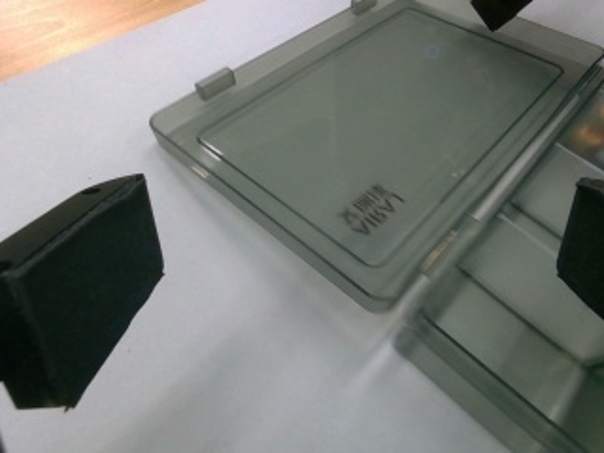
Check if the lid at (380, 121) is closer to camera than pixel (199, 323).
No.
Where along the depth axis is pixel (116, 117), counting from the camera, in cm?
Maybe 20.6 cm.
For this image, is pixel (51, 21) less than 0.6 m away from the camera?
Yes.
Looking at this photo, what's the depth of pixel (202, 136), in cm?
That's 20.0 cm.
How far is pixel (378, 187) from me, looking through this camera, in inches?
7.5 in, roughly.
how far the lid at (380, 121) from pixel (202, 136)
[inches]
I'd say 3.5 in.
